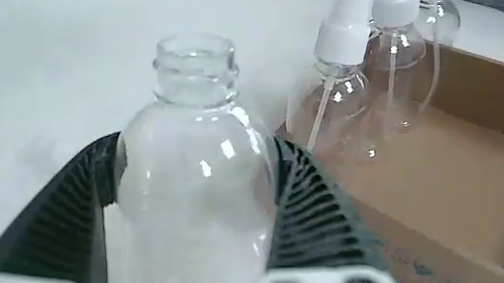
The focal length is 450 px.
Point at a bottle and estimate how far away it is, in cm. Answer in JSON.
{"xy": [198, 158], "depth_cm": 11.6}
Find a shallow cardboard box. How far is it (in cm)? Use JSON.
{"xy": [430, 201], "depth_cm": 28.6}
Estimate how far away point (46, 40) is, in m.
0.437
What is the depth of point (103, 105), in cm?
36.2
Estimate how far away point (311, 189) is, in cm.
10.5
